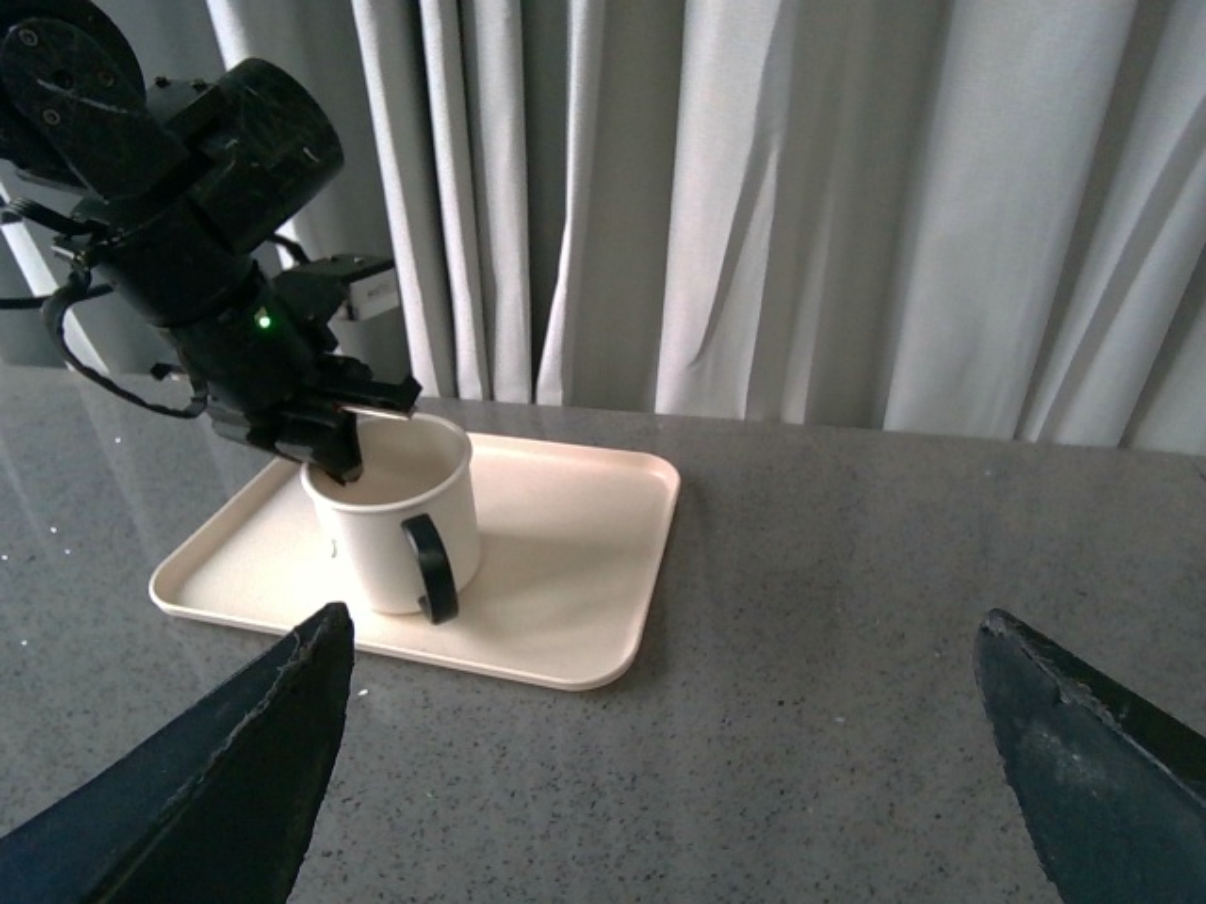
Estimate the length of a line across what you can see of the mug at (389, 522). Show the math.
Actual size ≈ 8.1 cm
Edge pixels: (324, 529), (474, 514)
Size in pixels = √((474 - 324)² + (529 - 514)²) = 151 px
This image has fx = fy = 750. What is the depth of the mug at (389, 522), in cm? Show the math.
Distance = focal length · actual size / size in pixels = 750 · 8.1 / 151 = 40.2 cm
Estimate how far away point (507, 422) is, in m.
0.642
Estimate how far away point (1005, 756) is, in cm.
9.2
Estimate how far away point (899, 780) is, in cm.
34.7
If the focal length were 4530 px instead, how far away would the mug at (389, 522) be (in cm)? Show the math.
Distance = focal length · actual size / size in pixels = 4530 · 8.1 / 151 = 243.0 cm
